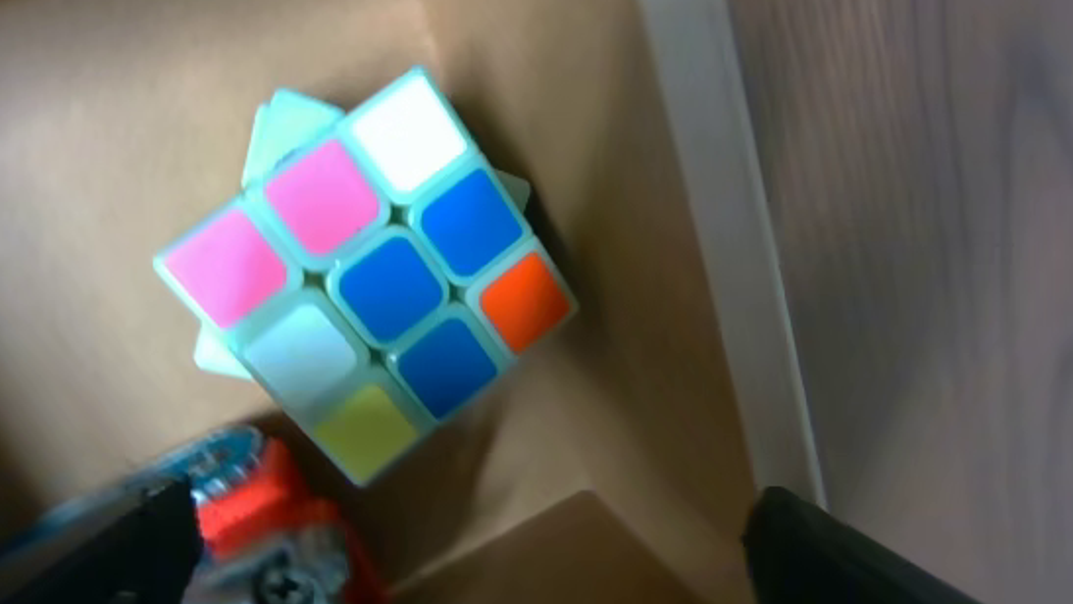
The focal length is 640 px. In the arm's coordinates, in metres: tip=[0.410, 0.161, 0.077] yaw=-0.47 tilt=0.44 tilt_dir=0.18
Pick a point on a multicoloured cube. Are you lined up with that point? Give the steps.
Multicoloured cube: pixel (367, 277)
Where the gripper would land: (409, 455)
Error right in the image ≈ -0.008 m
Error up in the image ≈ 0.035 m
Image right, in the arm's axes = (cos(yaw), sin(yaw)) = (cos(-0.47), sin(-0.47)) = (0.892, -0.453)
Image up, in the arm's axes = (-sin(yaw), cos(yaw)) = (0.453, 0.892)
Move = error right × image right + error up × image up = -0.008 × (0.892, -0.453) + 0.035 × (0.453, 0.892) = (0.009, 0.035) m
Goal = tip + move = (0.410, 0.161) + (0.009, 0.035) = (0.419, 0.196) m
Distance to move = √(0.009² + 0.035²) = 0.036 m
Lined up (within 0.02 m)? 0.036 ≥ 0.02, so no
